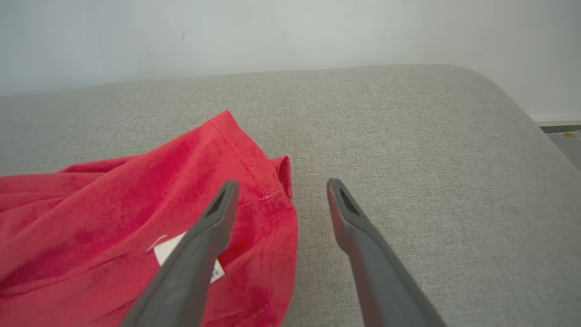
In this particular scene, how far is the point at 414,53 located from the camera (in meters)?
0.438

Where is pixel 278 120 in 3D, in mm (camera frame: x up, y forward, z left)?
(65, 242, 14)

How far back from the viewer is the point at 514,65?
1.509 ft

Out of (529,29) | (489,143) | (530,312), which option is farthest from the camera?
(529,29)

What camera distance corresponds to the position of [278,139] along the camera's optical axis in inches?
8.85

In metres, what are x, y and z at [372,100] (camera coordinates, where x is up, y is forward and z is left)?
(0.095, 0.263, -0.097)

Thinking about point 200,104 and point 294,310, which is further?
point 200,104

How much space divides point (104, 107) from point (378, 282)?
356 millimetres

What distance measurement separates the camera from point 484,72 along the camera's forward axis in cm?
47.5

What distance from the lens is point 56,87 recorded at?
0.449 m

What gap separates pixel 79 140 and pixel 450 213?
14.82 inches

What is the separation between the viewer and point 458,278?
15.5 centimetres

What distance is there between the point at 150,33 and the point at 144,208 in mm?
417

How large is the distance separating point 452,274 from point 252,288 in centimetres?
14.3

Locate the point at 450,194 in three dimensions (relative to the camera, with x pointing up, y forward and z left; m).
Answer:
(-0.013, 0.189, -0.138)

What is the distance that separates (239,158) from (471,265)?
0.186 m

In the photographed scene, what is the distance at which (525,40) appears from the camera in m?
0.417

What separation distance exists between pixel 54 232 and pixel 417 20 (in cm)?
55.1

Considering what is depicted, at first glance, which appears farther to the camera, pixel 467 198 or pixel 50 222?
pixel 467 198

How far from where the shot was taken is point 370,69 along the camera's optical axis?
31.9 cm

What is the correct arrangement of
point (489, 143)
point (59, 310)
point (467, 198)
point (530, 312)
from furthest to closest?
point (489, 143)
point (467, 198)
point (530, 312)
point (59, 310)

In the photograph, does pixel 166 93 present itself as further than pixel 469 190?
Yes

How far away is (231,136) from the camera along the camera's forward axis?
153 millimetres
